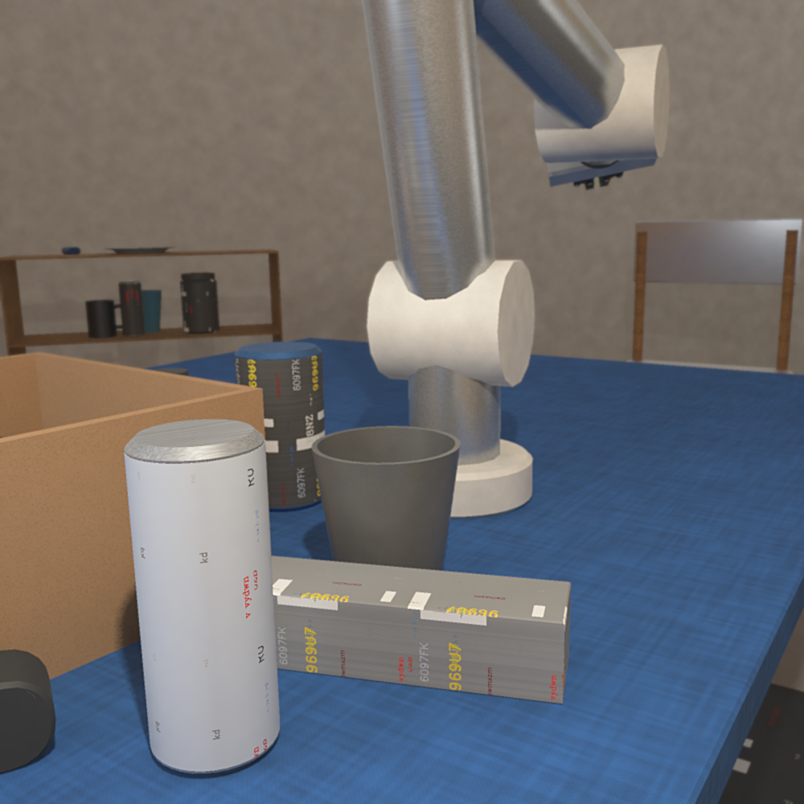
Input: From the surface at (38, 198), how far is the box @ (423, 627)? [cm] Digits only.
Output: 321.3
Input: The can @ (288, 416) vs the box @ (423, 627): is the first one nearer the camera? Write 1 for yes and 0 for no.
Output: 0
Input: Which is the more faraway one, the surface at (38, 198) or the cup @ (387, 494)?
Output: surface at (38, 198)
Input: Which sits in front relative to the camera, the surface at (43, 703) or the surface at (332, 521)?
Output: surface at (43, 703)
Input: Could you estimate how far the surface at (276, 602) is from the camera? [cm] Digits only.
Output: 40.2
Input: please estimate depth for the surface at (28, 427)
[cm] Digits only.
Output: 64.2
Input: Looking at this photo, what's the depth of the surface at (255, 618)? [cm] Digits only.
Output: 32.6
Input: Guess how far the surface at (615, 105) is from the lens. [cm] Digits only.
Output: 70.0
